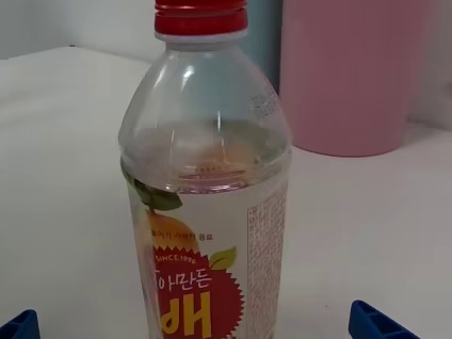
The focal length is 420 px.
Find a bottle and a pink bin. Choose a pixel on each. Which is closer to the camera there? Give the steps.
Bottle: pixel (206, 157), depth: about 14.1 cm
Pink bin: pixel (353, 31), depth: about 40.4 cm
Comparison: 14.1 < 40.4
Closer: bottle
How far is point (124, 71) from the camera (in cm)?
83.1
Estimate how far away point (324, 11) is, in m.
0.407
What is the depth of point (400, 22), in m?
0.398
